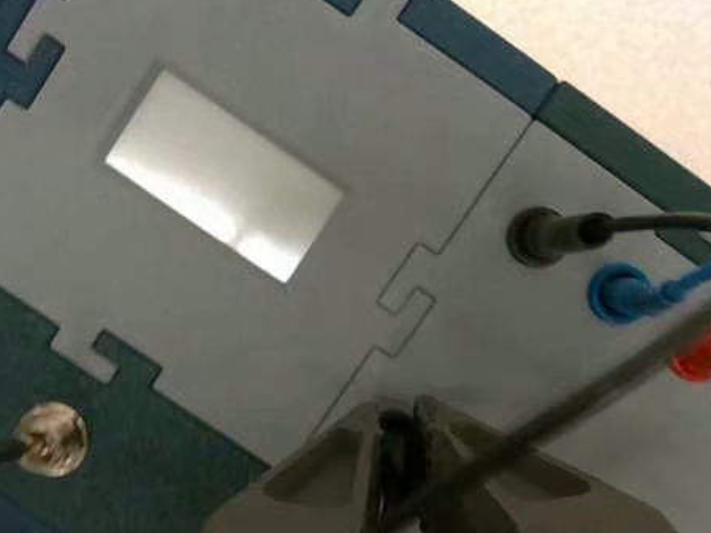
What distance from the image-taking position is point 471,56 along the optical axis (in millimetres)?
154

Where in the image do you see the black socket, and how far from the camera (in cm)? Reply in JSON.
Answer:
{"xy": [531, 236], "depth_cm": 15.3}

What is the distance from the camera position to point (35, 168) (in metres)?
0.156

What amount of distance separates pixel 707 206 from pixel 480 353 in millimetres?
63

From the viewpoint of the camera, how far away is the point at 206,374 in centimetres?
15.8

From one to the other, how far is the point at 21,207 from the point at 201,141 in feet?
0.147

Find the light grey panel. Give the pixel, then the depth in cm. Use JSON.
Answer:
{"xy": [578, 377], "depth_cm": 15.9}

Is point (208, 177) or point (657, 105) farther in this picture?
point (657, 105)

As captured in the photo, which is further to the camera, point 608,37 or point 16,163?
point 608,37

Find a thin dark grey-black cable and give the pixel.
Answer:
(642,358)

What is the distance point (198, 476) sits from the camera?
16.0 cm

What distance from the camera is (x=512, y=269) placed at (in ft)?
0.514

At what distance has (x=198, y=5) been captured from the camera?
0.506 ft

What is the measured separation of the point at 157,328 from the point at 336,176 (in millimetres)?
55

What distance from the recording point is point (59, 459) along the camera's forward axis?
0.519 feet

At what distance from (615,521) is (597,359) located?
0.084 meters

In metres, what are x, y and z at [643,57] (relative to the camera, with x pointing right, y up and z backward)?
(0.101, 0.073, -0.238)

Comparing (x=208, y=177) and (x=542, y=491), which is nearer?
(x=542, y=491)

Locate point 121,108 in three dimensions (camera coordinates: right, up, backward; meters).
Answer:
(-0.053, 0.036, -0.156)

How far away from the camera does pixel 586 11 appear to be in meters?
0.238
